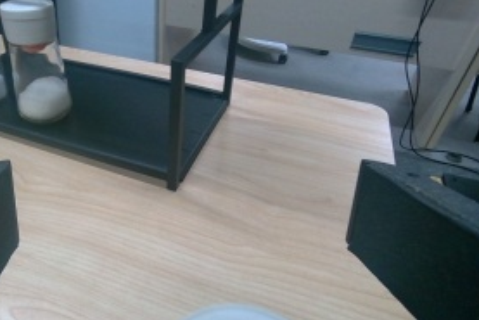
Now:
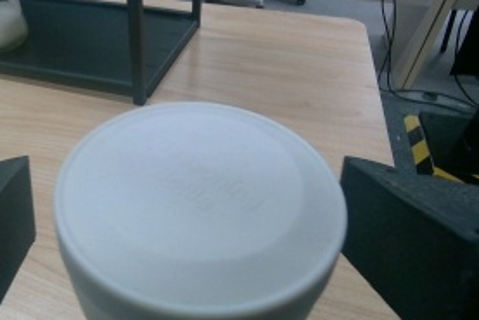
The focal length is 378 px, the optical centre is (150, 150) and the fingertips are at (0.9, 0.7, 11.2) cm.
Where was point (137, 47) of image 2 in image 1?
[173, 140]
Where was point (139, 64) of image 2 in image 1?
[175, 152]
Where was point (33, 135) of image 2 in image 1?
[75, 216]
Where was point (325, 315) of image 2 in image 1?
out of view
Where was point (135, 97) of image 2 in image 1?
[169, 182]
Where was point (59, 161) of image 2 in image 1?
[99, 246]
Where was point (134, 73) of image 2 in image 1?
[170, 161]
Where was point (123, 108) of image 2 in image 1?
[157, 192]
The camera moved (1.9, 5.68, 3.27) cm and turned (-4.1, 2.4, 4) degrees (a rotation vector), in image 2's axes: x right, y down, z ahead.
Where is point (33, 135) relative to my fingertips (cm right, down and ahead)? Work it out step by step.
In image 1: (75, 216)
Lens distortion: small
Without the rotation = (75, 216) rotated by (4.1, -2.4, -4) degrees = (63, 194)
Disparity in y = 194 - 135 = 59 px
Pixels from centre = 194 - 150 = 44 px
Depth = (focal length * move down - pixels from centre * move ahead) / disparity = (378 * 5.68 - 44 * 3.27) / 59 = (2147.04 - 143.88) / 59 = 2003.16 / 59 = 34.0 cm
Right of the camera = (x - centre x) * depth / focal length = (33 - 150) * 34.0 / 378 = -10.5 cm
Down from the camera = (y - centre y) * depth / focal length = (135 - 150) * 34.0 / 378 = -1.3 cm
Offset = (right, down, depth) - fingertips = (-10.5, -1.3, 34.0) - (0.9, 0.7, 11.2) = (-11.4, -2.0, 22.8) cm
If I closed now, would that point be between the fingertips? no
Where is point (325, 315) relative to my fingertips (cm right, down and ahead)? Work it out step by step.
In image 1: out of view, so can't triangulate
Estimated depth ~ 21.1 cm
Right of the camera ~ 9.9 cm
Down from the camera ~ 9.3 cm
Offset = (right, down, depth) - fingertips = (9.9, 9.3, 21.1) - (0.9, 0.7, 11.2) = (9.0, 8.6, 9.9) cm
If I closed now, would that point be between the fingertips? no
